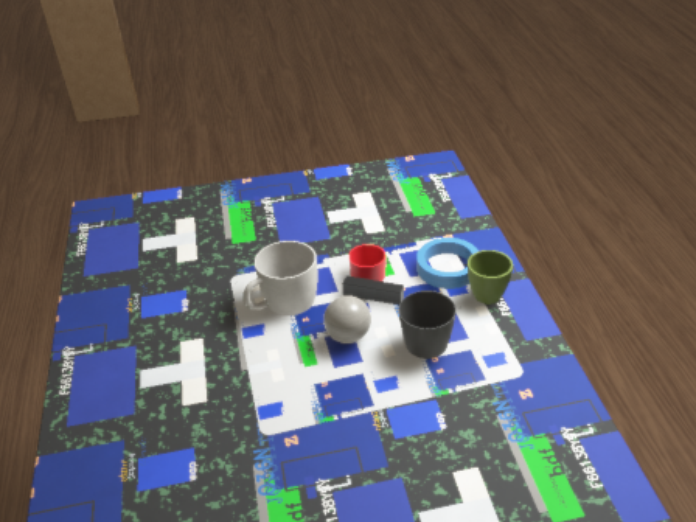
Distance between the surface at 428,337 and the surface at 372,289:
15.5 cm
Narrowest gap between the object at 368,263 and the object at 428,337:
11.1 cm
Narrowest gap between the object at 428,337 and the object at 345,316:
4.2 cm
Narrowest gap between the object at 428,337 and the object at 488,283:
6.8 cm
